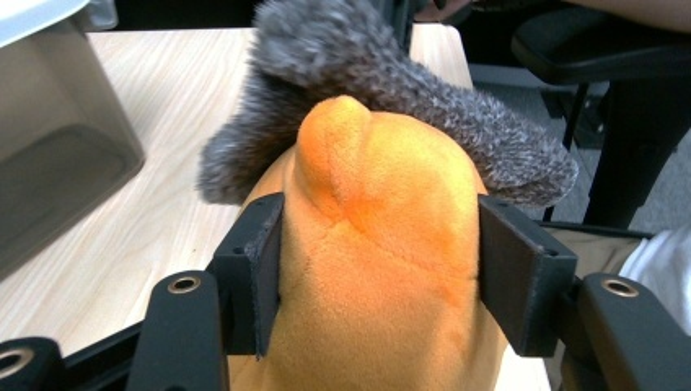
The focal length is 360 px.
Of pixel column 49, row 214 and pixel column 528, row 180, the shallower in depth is pixel column 528, row 180.
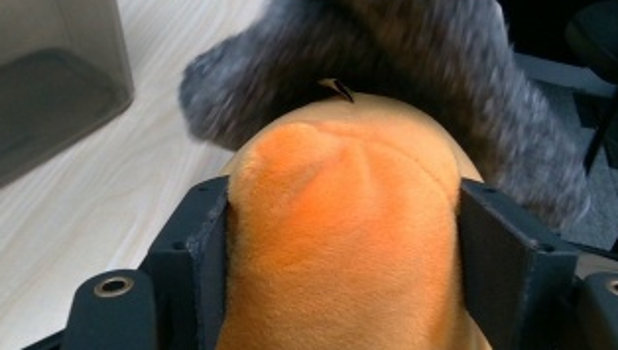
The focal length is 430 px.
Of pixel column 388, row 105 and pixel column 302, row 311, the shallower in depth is pixel column 302, row 311.
